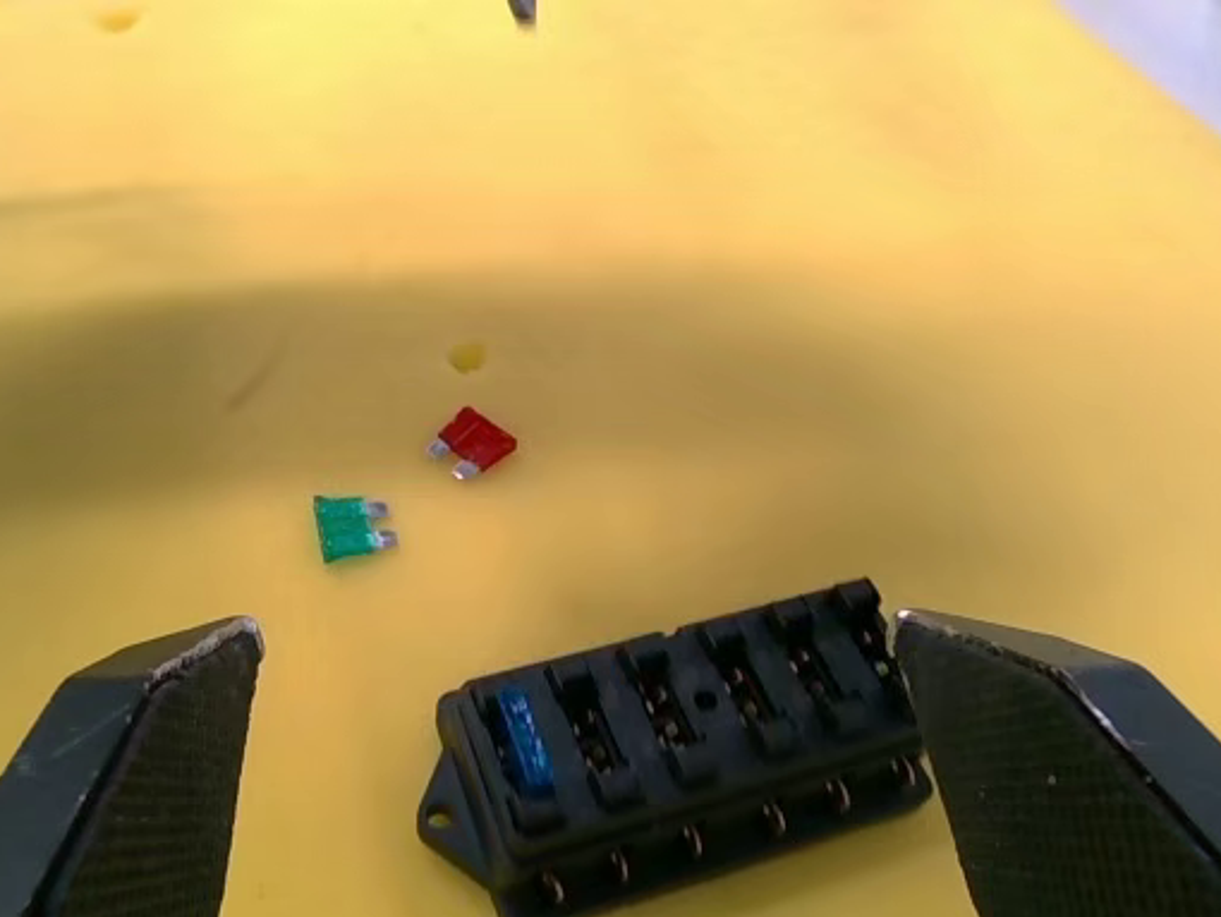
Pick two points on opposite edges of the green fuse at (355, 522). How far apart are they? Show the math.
Real span ≈ 1.9 cm
Edges: (317, 530), (387, 516)
Span in pixels = √((387 - 317)² + (530 - 516)²) = 71 px
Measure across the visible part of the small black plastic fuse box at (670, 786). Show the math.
Real span ≈ 4.9 cm
Edges: (628, 642), (697, 879)
Span in pixels = √((697 - 628)² + (879 - 642)²) = 247 px
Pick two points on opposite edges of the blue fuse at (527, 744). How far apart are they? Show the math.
Real span ≈ 2.1 cm
Edges: (512, 688), (540, 792)
Span in pixels = √((540 - 512)² + (792 - 688)²) = 108 px
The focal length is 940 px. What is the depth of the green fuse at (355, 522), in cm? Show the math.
Depth = focal length · real span / span in pixels = 940 · 1.9 / 71 = 25.2 cm
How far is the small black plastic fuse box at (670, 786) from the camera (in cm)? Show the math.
Depth = focal length · real span / span in pixels = 940 · 4.9 / 247 = 18.6 cm
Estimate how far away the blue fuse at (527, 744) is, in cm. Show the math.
Depth = focal length · real span / span in pixels = 940 · 2.1 / 108 = 18.3 cm
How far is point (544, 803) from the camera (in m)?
0.173
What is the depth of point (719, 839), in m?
0.188
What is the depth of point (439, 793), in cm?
19.2
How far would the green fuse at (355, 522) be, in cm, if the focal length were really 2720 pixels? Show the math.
Depth = focal length · real span / span in pixels = 2720 · 1.9 / 71 = 72.8 cm
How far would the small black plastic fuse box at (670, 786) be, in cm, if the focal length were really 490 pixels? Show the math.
Depth = focal length · real span / span in pixels = 490 · 4.9 / 247 = 9.7 cm
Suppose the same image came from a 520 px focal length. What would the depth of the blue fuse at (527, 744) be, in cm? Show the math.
Depth = focal length · real span / span in pixels = 520 · 2.1 / 108 = 10.1 cm
